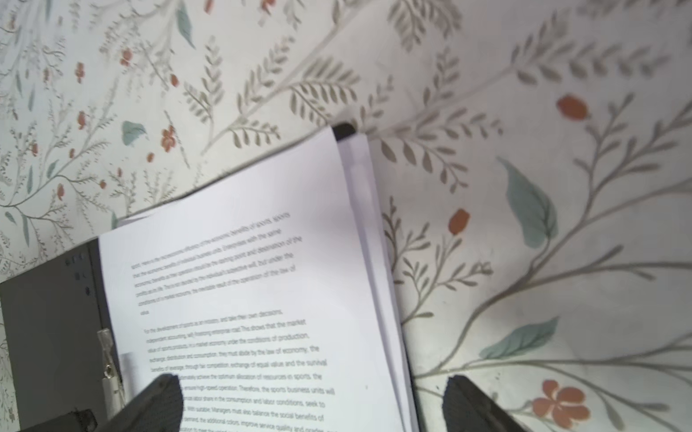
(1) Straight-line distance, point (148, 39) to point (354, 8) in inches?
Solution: Point (148, 39) and point (354, 8) sit about 6.4 inches from each other.
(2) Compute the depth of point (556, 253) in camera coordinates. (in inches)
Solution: The scene depth at point (556, 253) is 4.4 inches.
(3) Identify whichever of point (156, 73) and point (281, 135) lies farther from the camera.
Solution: Of point (156, 73) and point (281, 135), the one with the larger depth is point (156, 73).
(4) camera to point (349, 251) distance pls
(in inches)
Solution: From where the picture was taken, point (349, 251) is about 5.6 inches away.
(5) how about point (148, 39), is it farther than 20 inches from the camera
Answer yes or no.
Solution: No.
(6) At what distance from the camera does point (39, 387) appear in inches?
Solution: Point (39, 387) is at a depth of 11.3 inches.
